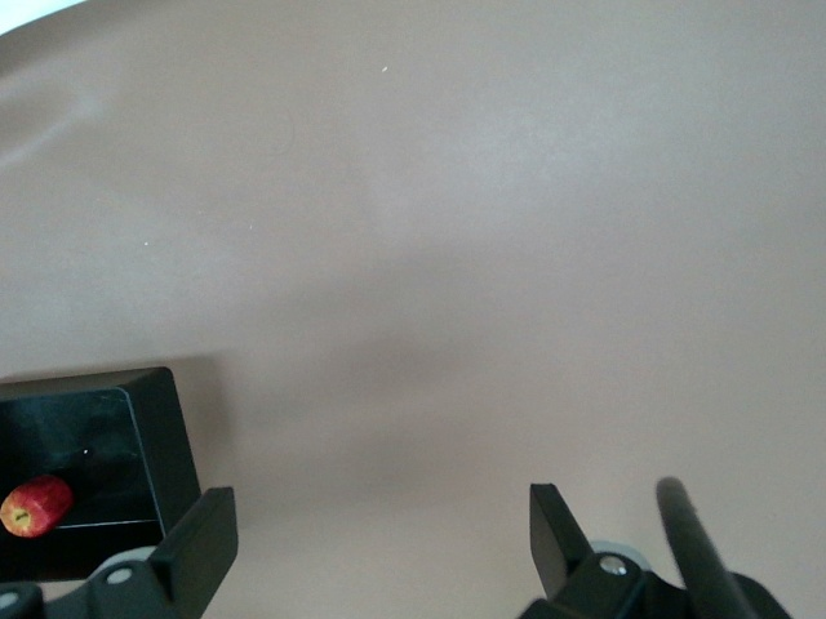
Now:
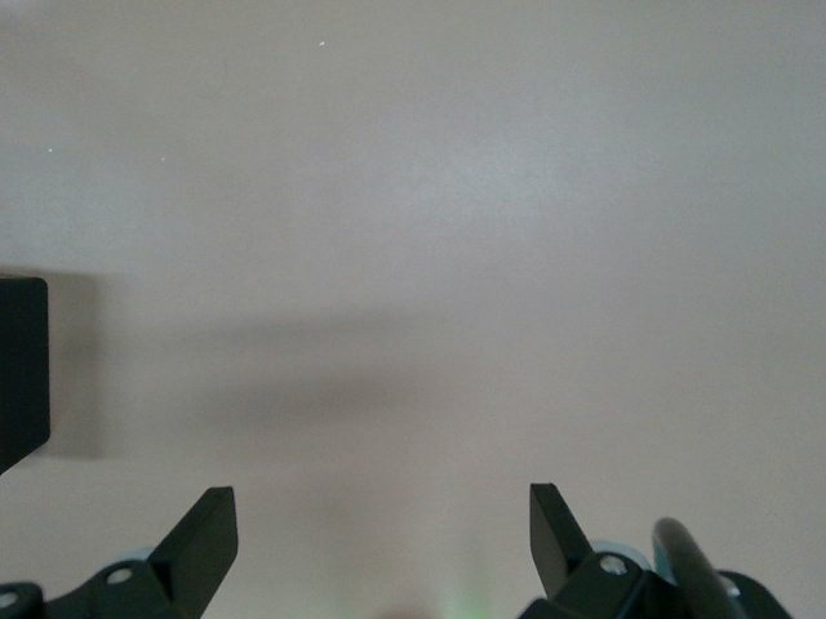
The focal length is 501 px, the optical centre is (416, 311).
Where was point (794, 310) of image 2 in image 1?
out of view
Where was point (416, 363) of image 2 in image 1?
[548, 380]
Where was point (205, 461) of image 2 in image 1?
[353, 511]
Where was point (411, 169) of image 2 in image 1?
[505, 179]
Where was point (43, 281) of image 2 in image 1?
[167, 369]
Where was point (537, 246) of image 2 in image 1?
[661, 232]
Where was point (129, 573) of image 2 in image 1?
on the gripper
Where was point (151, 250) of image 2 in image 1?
[259, 320]
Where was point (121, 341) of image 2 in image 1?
[250, 412]
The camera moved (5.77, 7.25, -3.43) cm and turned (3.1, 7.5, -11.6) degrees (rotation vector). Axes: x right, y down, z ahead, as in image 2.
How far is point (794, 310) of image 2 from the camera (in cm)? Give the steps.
Match in image 1: out of view, so can't triangulate
Depth by eye ≈ 64.0 cm
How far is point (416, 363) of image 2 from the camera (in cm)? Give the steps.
Match in image 1: (548, 380)
Lens distortion: small
Without the rotation = (548, 380) rotated by (-3.1, -7.5, 11.6) degrees = (462, 424)
Shift in y = 424 − 363 = 61 px
Pixels from centre = 424 − 311 = 113 px
Depth = (focal length × move down − pixels from centre × move ahead) / shift = (501 × 7.25 − 113 × (-3.43)) / 61 = (3632.25 − (-387.59)) / 61 = 4019.84 / 61 = 65.9 cm
